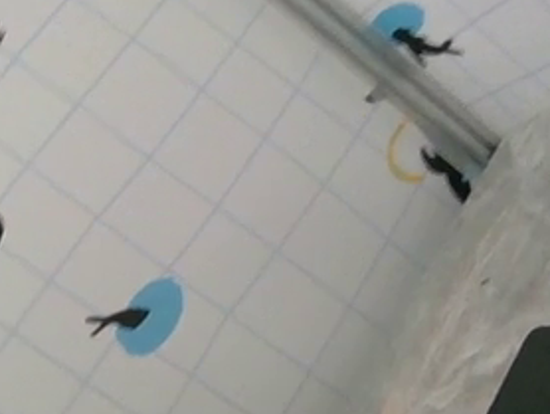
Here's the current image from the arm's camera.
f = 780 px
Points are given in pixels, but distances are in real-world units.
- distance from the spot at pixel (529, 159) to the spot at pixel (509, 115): 111 mm
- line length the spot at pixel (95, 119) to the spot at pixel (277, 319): 272 mm
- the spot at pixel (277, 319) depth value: 791 mm
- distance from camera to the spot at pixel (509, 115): 860 mm
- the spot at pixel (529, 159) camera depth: 762 mm
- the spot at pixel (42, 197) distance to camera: 725 mm
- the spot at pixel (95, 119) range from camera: 760 mm
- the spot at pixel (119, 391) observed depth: 718 mm
